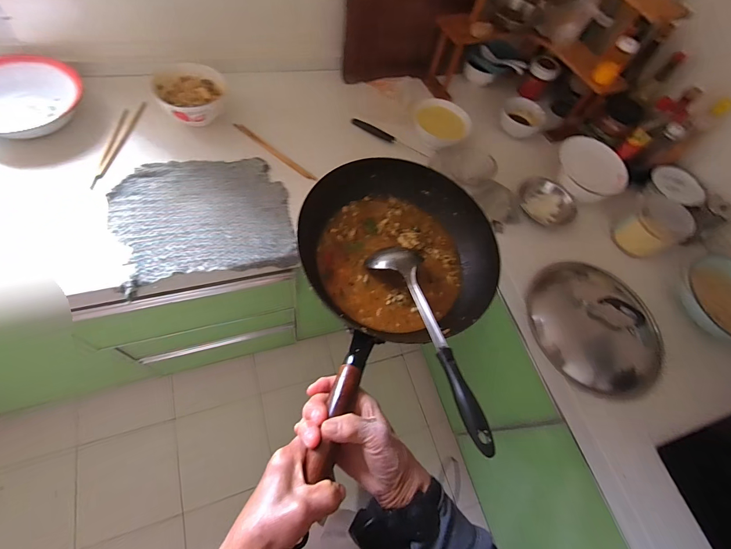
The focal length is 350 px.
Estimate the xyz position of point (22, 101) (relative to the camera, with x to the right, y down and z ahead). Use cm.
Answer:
(-74.2, -37.4, 74.8)

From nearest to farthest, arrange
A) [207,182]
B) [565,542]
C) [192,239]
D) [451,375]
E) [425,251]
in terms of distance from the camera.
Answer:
[451,375] < [425,251] < [192,239] < [207,182] < [565,542]

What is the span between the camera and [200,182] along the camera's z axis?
754mm

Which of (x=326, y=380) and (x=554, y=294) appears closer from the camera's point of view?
(x=326, y=380)

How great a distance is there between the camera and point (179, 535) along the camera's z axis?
3.433 feet

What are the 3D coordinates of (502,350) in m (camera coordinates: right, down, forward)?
(0.531, 0.293, 1.335)

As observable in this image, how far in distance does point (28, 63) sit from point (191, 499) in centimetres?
123.4

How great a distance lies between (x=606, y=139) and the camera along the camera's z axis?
2.964 feet

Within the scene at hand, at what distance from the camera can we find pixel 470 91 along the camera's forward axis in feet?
3.501

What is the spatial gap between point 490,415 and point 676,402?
0.680 meters

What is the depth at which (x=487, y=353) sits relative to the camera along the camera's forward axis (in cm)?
138.1

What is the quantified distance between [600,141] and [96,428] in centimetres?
177.7

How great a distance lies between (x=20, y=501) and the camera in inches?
41.30

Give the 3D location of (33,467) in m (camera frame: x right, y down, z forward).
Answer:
(-1.053, 0.612, 1.096)

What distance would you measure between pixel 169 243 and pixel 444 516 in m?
0.639

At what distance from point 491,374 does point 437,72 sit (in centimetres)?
109.1

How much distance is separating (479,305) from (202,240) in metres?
0.535

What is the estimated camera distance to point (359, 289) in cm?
52.4

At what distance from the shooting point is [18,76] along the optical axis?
733 millimetres

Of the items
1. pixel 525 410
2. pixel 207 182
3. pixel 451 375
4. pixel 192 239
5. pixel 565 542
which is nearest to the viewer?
pixel 451 375

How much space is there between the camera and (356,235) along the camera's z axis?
1.822 feet

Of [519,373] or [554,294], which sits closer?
[554,294]

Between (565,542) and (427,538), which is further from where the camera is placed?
(565,542)
